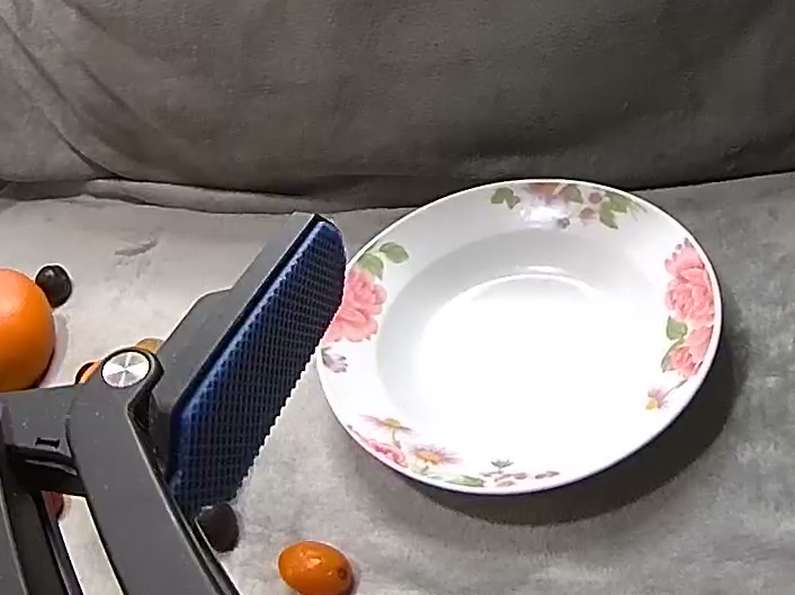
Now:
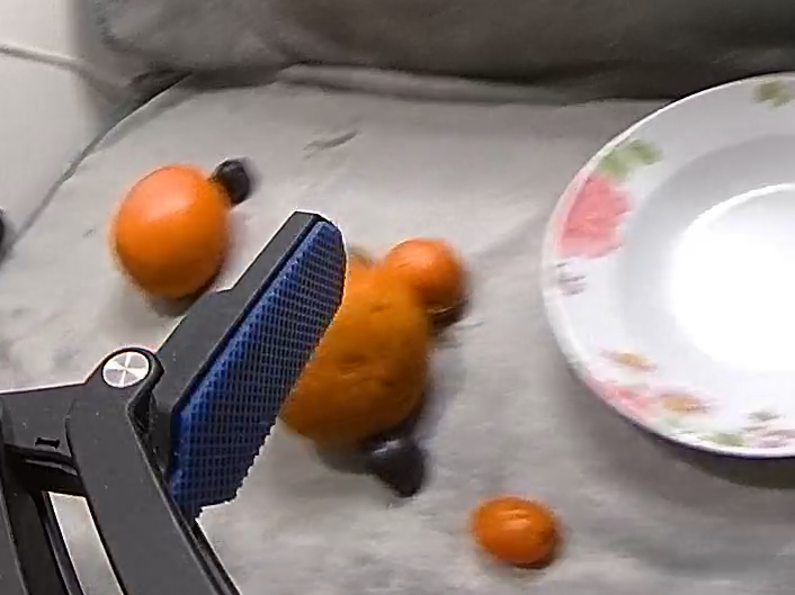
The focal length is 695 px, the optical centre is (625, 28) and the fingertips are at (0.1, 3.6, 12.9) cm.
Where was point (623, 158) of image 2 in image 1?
[376, 257]
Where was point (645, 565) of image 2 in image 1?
[425, 594]
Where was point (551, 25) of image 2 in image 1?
[313, 146]
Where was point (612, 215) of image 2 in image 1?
[371, 305]
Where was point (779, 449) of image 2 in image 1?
[509, 486]
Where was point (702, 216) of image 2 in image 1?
[446, 304]
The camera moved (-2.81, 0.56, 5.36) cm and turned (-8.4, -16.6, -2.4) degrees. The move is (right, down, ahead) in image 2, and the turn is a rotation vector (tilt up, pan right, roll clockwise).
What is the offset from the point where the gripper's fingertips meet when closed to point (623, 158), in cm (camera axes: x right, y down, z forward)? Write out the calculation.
Match in image 1: (376, 257)
Lens distortion: too large to triangulate
Estimated depth: about 29.8 cm
Right of the camera = (x - centre x) * depth / focal length = (623 - 625) * 29.8 / 695 = -0.1 cm
Down from the camera = (y - centre y) * depth / focal length = (158 - 28) * 29.8 / 695 = 5.6 cm
From the fingertips = (right, down, depth) - fingertips = (-0.1, 5.6, 29.8) - (0.1, 3.6, 12.9) = (-0.2, 2.0, 16.9) cm
Between the fingers? no
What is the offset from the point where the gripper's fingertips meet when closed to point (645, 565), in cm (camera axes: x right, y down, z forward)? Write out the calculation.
Match in image 1: (425, 594)
Lens distortion: too large to triangulate
Estimated depth: about 16.8 cm
Right of the camera: about 0.6 cm
Down from the camera: about 16.7 cm
From the fingertips = (right, down, depth) - fingertips = (0.6, 16.7, 16.8) - (0.1, 3.6, 12.9) = (0.5, 13.1, 3.9) cm
Between the fingers? no
